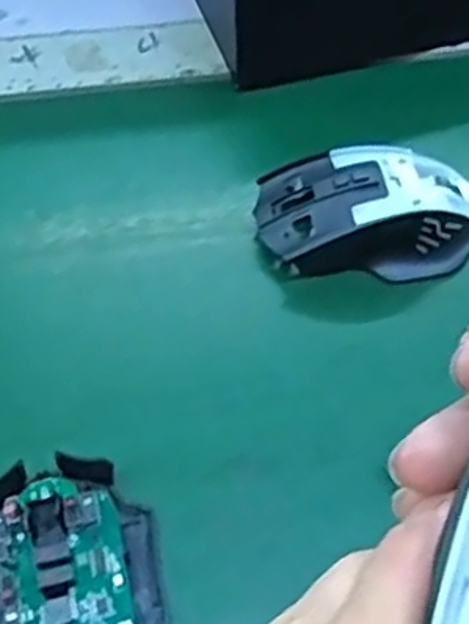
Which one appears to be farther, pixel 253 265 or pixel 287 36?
pixel 287 36

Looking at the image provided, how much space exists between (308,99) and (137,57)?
0.106m

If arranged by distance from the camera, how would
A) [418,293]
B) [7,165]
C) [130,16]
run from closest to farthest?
1. [418,293]
2. [7,165]
3. [130,16]

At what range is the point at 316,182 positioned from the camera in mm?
423

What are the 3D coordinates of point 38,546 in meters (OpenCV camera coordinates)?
(-0.074, 0.089, 0.344)

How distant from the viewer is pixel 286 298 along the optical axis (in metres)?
0.431

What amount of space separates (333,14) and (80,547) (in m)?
0.319

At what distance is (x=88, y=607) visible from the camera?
0.333m

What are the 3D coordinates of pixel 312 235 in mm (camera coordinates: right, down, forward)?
(37, -36, 415)

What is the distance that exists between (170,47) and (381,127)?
0.139 m

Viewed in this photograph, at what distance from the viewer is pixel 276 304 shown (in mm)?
430

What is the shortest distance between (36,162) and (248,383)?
177mm

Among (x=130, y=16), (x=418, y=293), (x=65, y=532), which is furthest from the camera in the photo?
(x=130, y=16)

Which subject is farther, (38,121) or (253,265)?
(38,121)

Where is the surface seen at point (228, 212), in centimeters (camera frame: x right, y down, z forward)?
(-0.3, -5.2, 45.7)

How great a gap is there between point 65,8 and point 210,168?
0.173 meters

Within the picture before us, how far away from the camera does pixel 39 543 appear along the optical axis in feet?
1.130

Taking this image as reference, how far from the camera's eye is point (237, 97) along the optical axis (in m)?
0.509

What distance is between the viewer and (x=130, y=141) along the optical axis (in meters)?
0.491

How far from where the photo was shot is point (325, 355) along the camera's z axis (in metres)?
0.414

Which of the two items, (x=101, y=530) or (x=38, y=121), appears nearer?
(x=101, y=530)

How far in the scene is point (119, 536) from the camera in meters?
0.350

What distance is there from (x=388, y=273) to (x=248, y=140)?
122mm
